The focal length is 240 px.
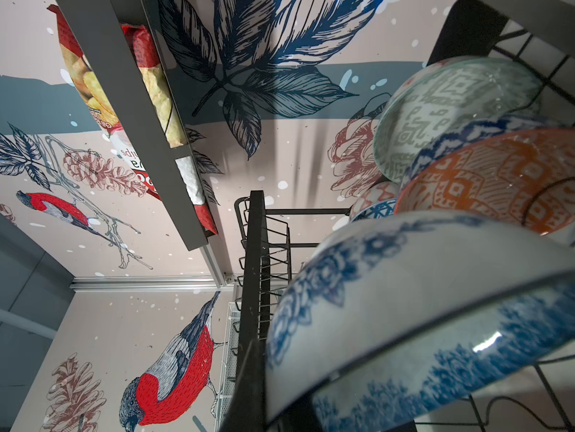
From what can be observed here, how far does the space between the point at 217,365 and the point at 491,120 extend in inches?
31.23

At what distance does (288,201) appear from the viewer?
586 mm

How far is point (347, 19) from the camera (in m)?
0.327

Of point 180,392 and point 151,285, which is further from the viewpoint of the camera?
point 151,285

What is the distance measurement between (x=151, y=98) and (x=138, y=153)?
0.063 metres

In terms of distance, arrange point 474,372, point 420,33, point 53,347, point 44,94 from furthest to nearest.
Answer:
1. point 53,347
2. point 44,94
3. point 420,33
4. point 474,372

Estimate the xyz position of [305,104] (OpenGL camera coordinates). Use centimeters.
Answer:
(2.9, 17.7, -41.4)

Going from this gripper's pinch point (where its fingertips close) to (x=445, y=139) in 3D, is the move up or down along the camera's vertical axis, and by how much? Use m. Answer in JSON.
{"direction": "up", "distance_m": 0.095}

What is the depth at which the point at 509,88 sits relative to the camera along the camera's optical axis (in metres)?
0.207

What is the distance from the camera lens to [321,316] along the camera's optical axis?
65 mm

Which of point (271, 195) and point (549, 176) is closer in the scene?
point (549, 176)

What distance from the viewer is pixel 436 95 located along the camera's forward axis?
24.1 centimetres

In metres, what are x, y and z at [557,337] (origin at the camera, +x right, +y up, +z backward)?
(0.107, -0.045, -0.105)

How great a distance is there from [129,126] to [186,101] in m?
0.191

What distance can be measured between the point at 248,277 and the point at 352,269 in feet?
0.668

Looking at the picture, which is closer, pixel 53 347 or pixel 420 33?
pixel 420 33

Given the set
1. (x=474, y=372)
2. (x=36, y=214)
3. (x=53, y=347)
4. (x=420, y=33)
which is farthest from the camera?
(x=53, y=347)

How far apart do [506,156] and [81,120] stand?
0.598m

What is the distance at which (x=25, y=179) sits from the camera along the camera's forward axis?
50.4cm

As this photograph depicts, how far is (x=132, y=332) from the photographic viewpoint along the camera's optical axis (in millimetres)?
744

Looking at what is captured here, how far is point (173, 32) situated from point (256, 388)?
415 millimetres

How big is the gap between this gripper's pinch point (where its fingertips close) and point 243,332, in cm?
14.4

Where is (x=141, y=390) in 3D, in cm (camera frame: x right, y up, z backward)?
(-41.3, -46.1, -66.1)

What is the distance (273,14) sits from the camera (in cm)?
32.0

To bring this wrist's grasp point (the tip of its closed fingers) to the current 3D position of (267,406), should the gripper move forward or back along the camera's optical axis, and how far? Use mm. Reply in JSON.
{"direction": "back", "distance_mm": 30}

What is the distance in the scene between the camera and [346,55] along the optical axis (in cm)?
35.9

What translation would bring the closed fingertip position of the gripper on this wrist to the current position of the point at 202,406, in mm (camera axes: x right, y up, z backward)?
(-226, -434, -554)
